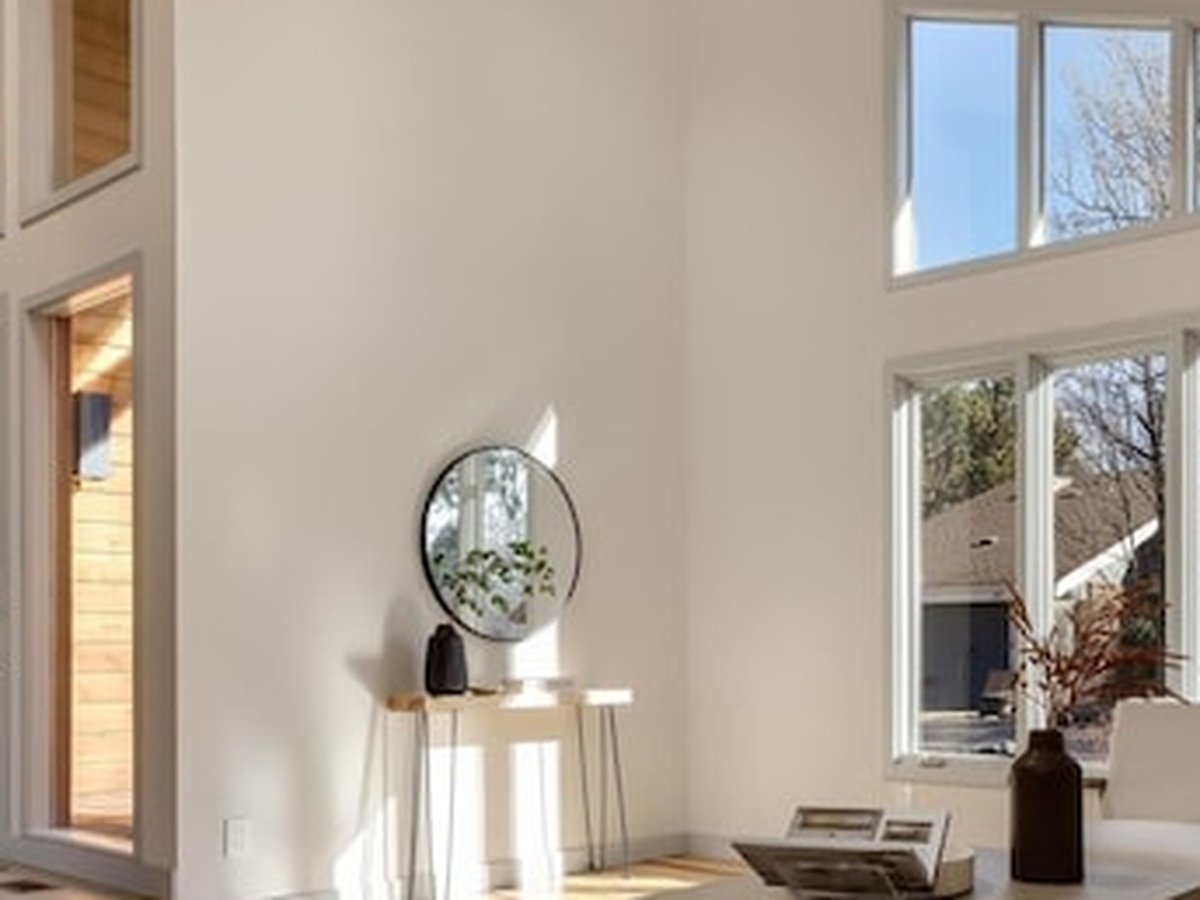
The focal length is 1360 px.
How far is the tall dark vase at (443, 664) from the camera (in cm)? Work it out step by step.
Edges: (446, 622), (446, 697)
True size ~ 26.7 cm
Size in the image = 697 - 622 = 75 px
Depth = focal length * true size / size in the image = 1360 * 26.7 / 75 = 484.2 cm
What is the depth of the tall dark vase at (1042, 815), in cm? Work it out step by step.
Edges: (1047, 728), (1046, 885)
True size ~ 32.0 cm
Size in the image = sqrt((1047 - 1046)**2 + (885 - 728)**2) = 157 px
Depth = focal length * true size / size in the image = 1360 * 32.0 / 157 = 277.2 cm
